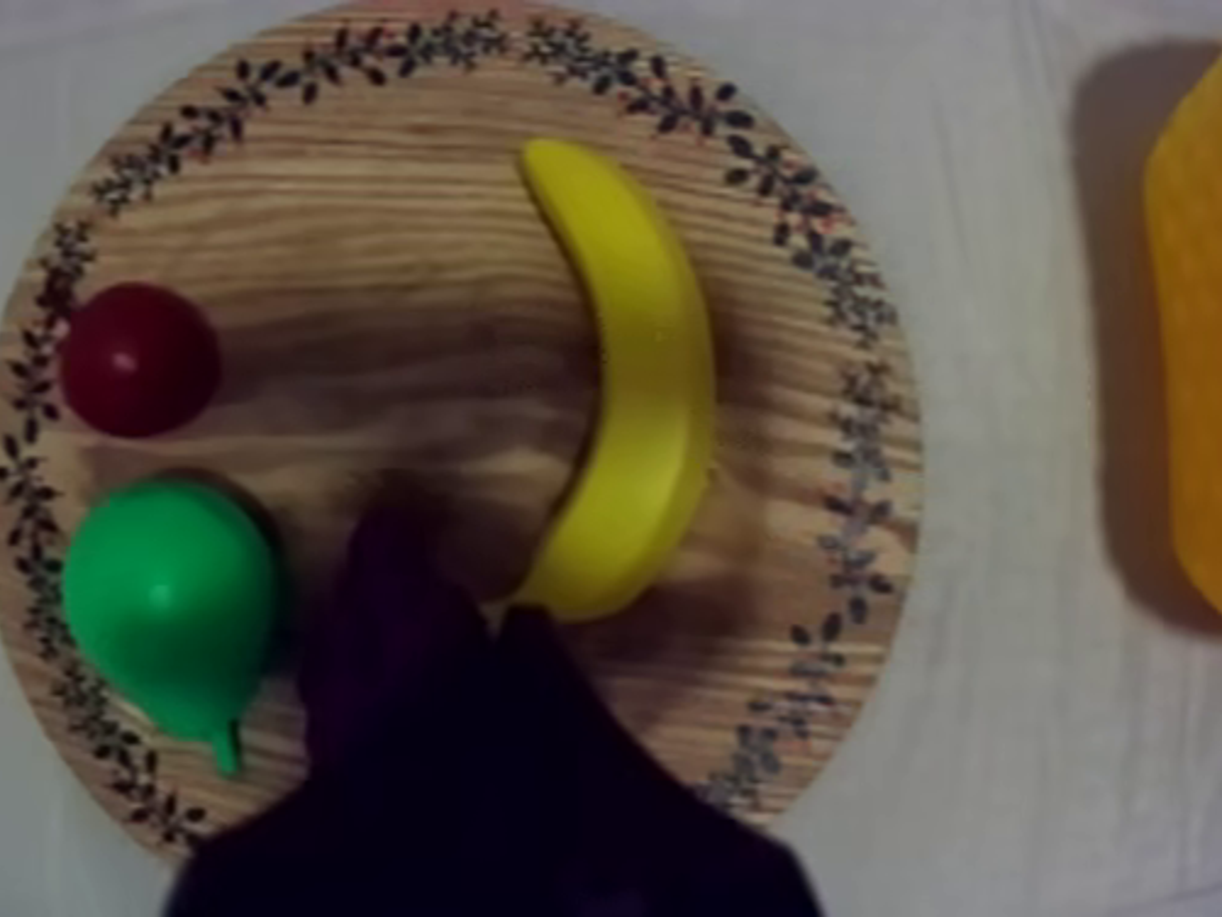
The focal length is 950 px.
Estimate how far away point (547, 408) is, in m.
0.280
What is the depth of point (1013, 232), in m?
0.278
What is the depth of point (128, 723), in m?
0.276
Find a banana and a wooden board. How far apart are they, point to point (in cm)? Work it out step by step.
Banana: pixel (623, 520), depth ≈ 24.9 cm
Wooden board: pixel (303, 191), depth ≈ 28.5 cm
Difference across the image ≈ 13.9 cm
Depth difference = 28.5 - 24.9 = 3.6 cm
Total distance = √(difference across the image² + depth difference²) = √(13.9² + 3.6²) = 14.4 cm
